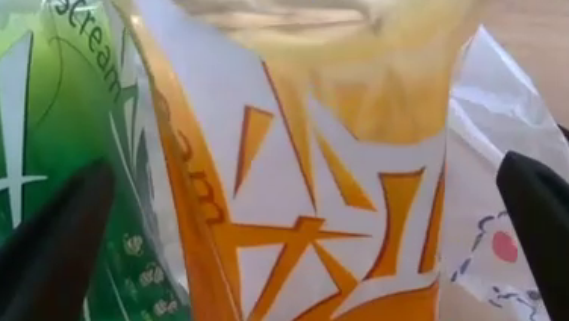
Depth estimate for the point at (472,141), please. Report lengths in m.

~0.182 metres

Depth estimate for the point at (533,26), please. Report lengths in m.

~0.338 metres

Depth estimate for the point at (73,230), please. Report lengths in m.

~0.096 metres

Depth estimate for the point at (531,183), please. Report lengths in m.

~0.108 metres

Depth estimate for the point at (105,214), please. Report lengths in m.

~0.117 metres

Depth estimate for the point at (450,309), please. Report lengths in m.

~0.183 metres

